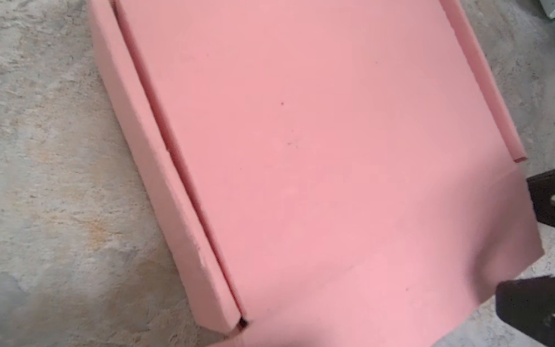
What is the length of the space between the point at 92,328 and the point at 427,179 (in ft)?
0.43

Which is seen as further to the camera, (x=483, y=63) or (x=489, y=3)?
(x=489, y=3)

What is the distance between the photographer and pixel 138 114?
105 mm

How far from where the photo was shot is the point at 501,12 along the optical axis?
27.7 centimetres

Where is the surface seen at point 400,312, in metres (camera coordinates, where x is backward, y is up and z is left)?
(-0.128, -0.045, -0.041)

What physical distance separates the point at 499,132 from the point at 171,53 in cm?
14.6

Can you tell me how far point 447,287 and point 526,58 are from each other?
8.13 inches

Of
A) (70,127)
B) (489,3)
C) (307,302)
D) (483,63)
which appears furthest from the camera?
(489,3)

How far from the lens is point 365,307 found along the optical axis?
4.77 inches

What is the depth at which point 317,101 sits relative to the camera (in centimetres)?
13.3

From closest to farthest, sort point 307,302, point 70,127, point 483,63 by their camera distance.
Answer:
point 307,302, point 70,127, point 483,63

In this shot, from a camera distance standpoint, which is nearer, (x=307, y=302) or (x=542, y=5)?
(x=307, y=302)

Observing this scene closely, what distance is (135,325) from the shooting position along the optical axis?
12.8 cm

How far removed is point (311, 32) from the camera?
14.0 cm

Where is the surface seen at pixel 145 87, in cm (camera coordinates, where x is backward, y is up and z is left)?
(-10.8, 2.3, 3.9)

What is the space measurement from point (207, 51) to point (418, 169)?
8.8cm

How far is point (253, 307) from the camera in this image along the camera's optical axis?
0.10 meters

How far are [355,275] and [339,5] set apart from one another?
0.10 meters

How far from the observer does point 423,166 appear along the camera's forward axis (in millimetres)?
148

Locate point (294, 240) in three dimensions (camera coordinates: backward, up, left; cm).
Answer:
(-11.4, -2.0, -0.5)

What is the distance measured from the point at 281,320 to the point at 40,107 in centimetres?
11.2

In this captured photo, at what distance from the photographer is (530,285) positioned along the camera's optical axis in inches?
5.28

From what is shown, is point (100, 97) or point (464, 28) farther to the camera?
point (464, 28)
